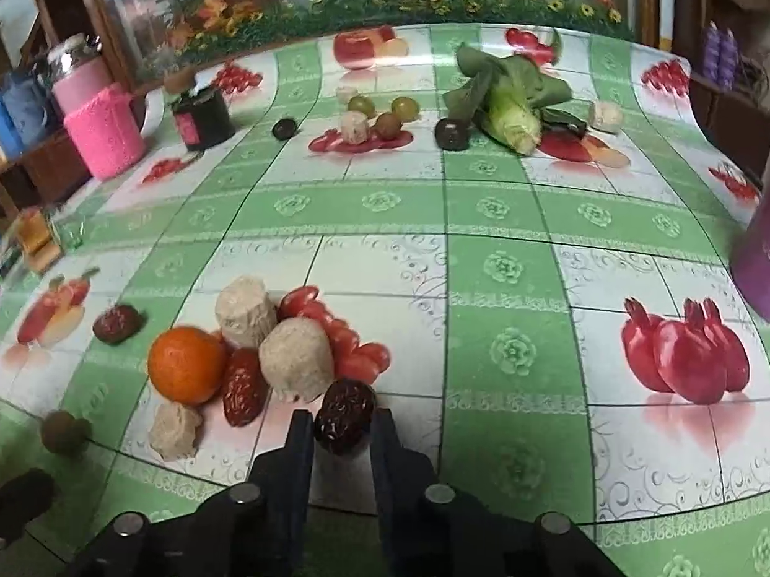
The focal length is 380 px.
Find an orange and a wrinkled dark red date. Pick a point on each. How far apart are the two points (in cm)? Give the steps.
Orange: at (186, 361), depth: about 13.6 cm
Wrinkled dark red date: at (244, 386), depth: about 14.0 cm
Offset in the image plane: about 2.4 cm
Depth offset = 14.0 - 13.6 = 0.4 cm
Straight-line distance = sqrt(offset in the image plane^2 + depth offset^2) = sqrt(2.4^2 + 0.4^2) = 2.4 cm
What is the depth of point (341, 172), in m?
0.254
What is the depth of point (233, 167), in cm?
29.7
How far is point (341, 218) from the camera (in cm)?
21.7
